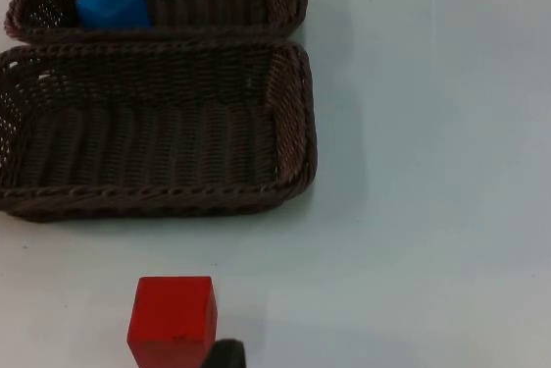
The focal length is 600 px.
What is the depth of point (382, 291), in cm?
44.4
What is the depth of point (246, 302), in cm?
44.4
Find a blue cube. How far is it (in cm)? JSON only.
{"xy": [112, 4], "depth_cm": 58.4}
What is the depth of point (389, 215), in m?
0.49
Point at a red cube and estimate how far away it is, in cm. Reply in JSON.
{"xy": [171, 338], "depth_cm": 37.7}
